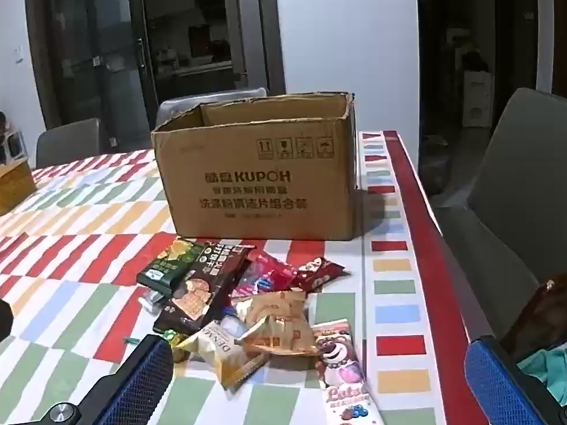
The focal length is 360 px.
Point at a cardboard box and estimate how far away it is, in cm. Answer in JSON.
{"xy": [264, 169], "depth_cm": 37.7}
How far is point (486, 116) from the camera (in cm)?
324.9
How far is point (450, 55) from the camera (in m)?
3.363
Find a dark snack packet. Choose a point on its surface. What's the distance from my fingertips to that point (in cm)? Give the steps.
Where the fingertips would meet: pixel (322, 329), depth ~ 12.9 cm
Dark snack packet: pixel (312, 275), depth ~ 34.3 cm
Ahead = object depth - fingertip depth = 34.3 - 12.9 = 21.4 cm
Right of the fingertips ~ -0.8 cm
Down from the fingertips ~ 0.6 cm
Total distance = sqrt(ahead**2 + right**2 + down**2) = sqrt(21.4**2 + (-0.8)**2 + 0.6**2) = 21.4 cm
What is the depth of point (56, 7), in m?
1.347
